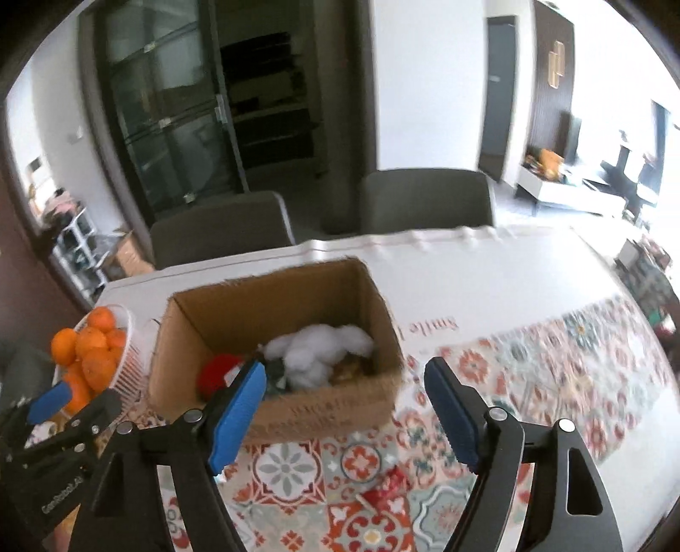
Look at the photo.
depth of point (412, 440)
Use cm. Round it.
It's 28 cm away.
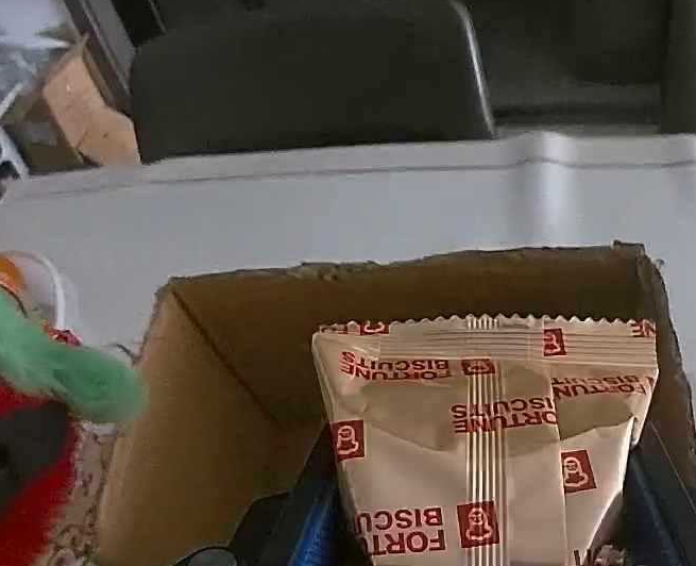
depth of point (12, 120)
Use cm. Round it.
It's 156 cm away.
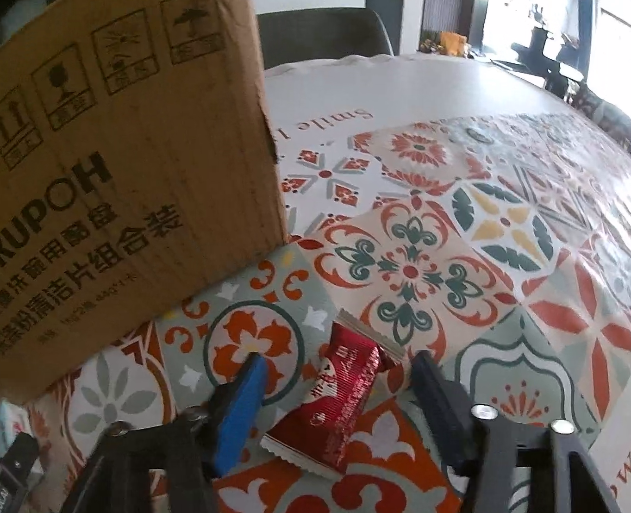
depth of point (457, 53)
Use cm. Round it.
It's 176 cm away.
